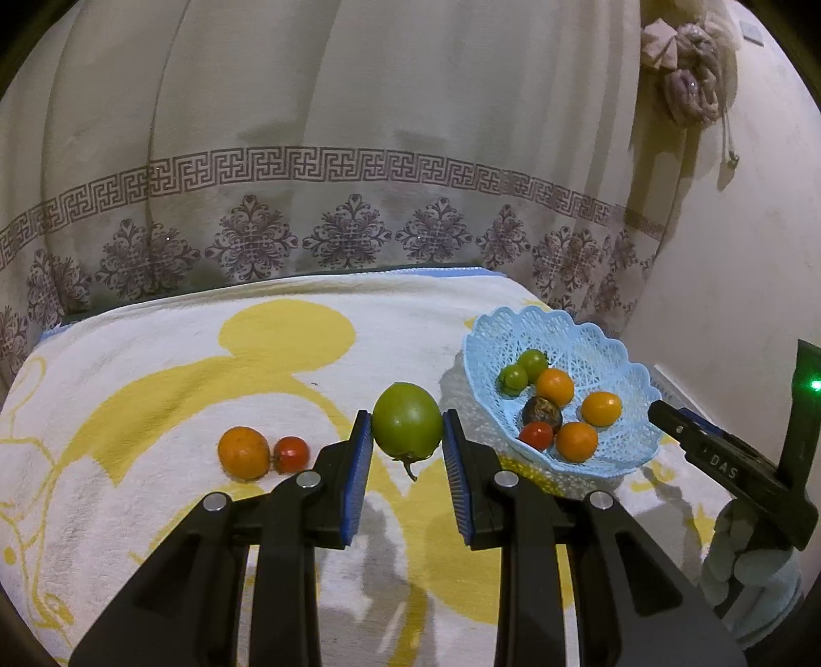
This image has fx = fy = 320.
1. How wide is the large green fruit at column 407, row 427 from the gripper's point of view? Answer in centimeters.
roughly 3 cm
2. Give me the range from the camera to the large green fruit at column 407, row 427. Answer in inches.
The large green fruit at column 407, row 427 sits about 4 in away.
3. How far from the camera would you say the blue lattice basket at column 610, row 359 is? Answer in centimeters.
Approximately 31 cm.
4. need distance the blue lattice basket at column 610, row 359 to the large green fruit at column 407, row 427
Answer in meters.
Looks like 0.30 m.
